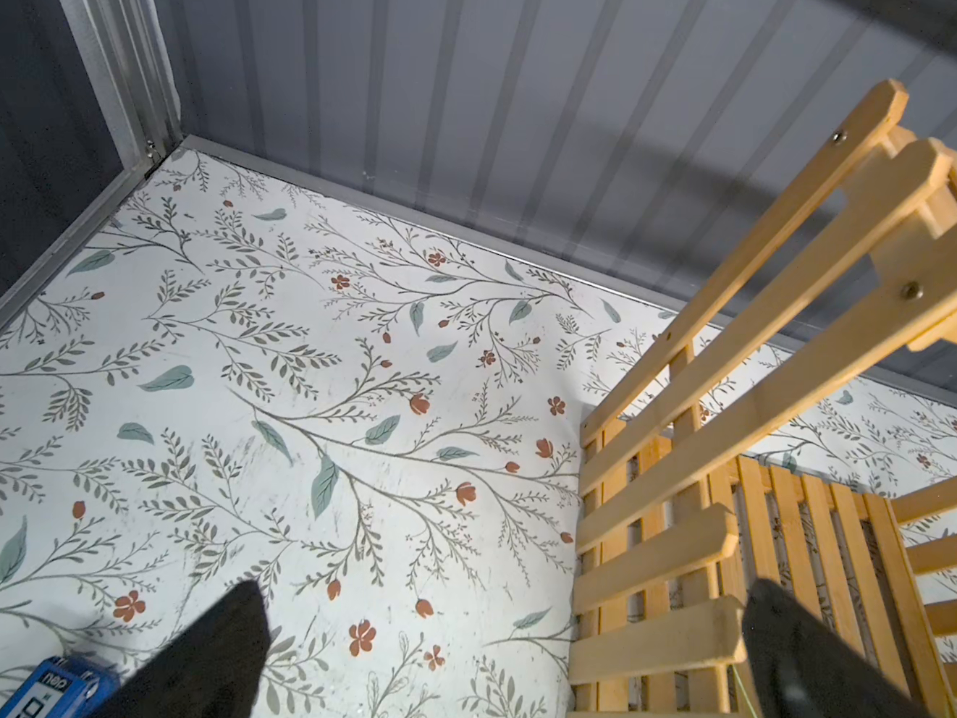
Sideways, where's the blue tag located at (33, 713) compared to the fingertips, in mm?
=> Left 207 millimetres.
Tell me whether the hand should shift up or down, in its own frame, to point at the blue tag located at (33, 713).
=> Down.
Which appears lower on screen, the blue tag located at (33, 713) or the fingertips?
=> The blue tag located at (33, 713).
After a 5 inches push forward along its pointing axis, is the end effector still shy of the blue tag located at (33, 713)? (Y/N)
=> N.
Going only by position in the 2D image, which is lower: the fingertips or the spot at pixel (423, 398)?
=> The fingertips.
